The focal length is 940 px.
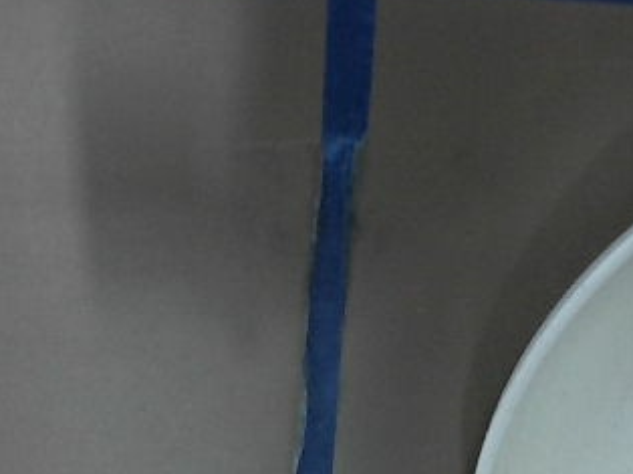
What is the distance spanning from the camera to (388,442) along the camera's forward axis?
234mm

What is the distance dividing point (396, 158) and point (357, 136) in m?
0.010

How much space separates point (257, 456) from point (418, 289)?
5.7 centimetres

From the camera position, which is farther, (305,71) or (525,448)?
(525,448)

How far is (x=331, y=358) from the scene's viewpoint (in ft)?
0.732

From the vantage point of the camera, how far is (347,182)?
0.210 m

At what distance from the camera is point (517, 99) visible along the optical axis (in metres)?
0.209

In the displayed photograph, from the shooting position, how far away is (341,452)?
0.233 m

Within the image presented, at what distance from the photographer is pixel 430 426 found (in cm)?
23.3

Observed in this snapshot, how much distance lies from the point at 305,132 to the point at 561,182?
0.199ft

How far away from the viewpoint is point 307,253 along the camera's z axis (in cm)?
21.5

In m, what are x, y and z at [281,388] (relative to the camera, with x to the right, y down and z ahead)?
(-0.008, 0.036, 0.225)

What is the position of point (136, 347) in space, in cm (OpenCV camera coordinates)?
(-4.1, 2.5, 21.8)

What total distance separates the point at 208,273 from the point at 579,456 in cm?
11.0

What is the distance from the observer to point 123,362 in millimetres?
219

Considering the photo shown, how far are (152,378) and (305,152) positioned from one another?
0.064m

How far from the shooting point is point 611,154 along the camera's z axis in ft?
0.706

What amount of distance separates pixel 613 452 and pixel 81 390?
136 mm

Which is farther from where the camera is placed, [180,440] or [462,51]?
[180,440]

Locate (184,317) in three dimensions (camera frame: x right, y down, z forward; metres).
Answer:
(-0.030, 0.018, 0.217)
